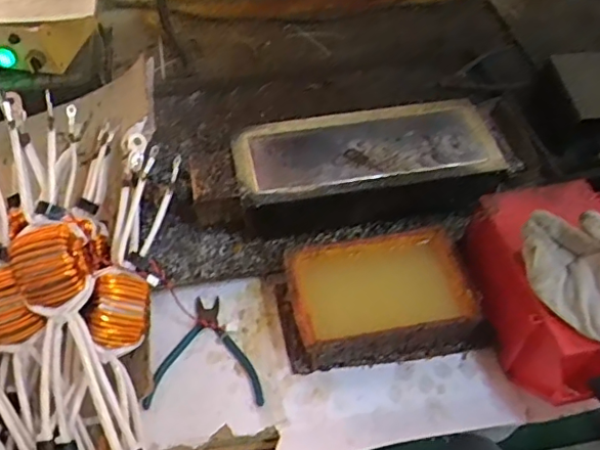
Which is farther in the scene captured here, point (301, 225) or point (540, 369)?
point (301, 225)

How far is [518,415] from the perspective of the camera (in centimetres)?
65.3

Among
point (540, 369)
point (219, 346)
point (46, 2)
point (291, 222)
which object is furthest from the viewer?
point (46, 2)

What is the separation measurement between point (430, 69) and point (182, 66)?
44.5 centimetres

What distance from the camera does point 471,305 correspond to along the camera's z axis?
2.163 ft

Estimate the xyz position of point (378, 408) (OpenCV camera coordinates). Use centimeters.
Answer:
(8.6, 20.2, 64.0)

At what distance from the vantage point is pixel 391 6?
1.142m

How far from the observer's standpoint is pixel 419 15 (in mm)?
1133

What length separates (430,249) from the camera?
2.338 ft

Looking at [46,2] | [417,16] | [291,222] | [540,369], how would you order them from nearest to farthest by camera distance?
[540,369], [291,222], [46,2], [417,16]

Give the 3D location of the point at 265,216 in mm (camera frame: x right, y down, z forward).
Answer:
(-45, -11, 760)

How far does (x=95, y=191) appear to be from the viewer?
750 mm

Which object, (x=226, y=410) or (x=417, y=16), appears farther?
(x=417, y=16)

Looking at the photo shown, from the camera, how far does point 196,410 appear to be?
0.647 metres

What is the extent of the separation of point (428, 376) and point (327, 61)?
60.2 cm

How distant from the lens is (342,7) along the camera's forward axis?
3.848 ft

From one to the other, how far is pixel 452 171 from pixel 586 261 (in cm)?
24.0

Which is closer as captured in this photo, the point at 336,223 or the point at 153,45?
the point at 336,223

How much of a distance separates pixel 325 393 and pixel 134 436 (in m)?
0.208

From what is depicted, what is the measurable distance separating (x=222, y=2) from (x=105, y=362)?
78.8 centimetres

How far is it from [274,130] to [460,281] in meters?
0.321

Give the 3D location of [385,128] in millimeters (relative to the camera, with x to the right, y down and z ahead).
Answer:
(119, -135, 813)

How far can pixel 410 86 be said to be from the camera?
3.511 feet
